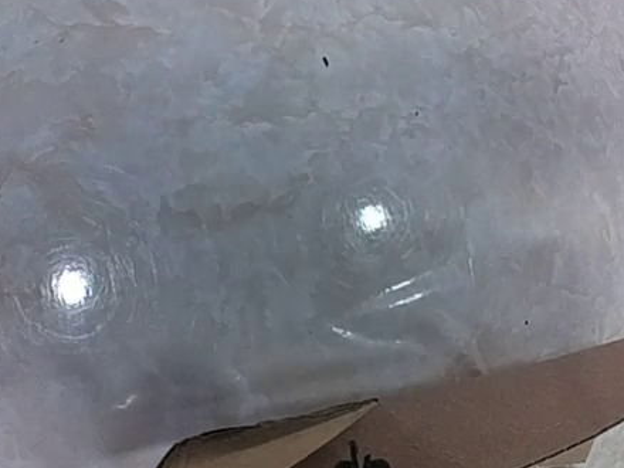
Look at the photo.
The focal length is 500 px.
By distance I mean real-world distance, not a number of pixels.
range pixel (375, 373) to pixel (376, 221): 3.3in
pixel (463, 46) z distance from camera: 13.3in
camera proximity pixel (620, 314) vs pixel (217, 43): pixel (217, 43)
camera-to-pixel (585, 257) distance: 13.4in
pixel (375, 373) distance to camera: 10.1in
